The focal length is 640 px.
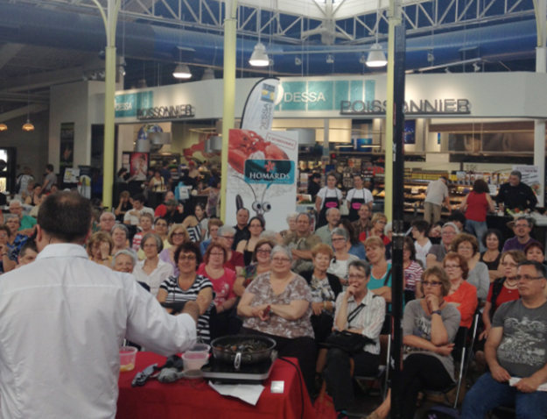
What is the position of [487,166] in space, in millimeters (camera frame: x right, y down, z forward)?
(5093, -1029, 15133)

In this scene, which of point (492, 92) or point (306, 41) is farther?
point (306, 41)

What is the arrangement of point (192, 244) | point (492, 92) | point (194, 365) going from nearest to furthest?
point (194, 365) < point (192, 244) < point (492, 92)

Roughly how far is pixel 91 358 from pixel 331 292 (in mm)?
3278

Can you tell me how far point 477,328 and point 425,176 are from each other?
10150 millimetres

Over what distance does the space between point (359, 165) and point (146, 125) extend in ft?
21.6

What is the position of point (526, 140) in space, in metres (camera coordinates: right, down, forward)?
(5.81, -1.58, 14.65)

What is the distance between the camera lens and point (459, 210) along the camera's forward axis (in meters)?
8.96

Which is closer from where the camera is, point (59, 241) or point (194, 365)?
point (59, 241)

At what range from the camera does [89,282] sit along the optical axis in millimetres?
2100

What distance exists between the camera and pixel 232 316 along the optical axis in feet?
17.0

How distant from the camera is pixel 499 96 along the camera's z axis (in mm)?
12039

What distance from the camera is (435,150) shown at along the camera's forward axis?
51.2 feet

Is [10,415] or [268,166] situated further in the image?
[268,166]

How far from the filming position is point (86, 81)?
18734 mm

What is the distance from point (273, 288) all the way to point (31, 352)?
2.70 m

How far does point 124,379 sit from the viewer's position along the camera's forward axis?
287cm

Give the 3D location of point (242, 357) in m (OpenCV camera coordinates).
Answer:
(-0.13, 0.63, 2.74)

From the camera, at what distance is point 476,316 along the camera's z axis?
15.8 feet

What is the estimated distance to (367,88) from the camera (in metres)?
12.9

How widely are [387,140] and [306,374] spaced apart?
6966 mm

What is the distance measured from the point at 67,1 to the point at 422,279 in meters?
12.5

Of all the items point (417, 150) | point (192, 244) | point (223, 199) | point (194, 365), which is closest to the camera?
point (194, 365)
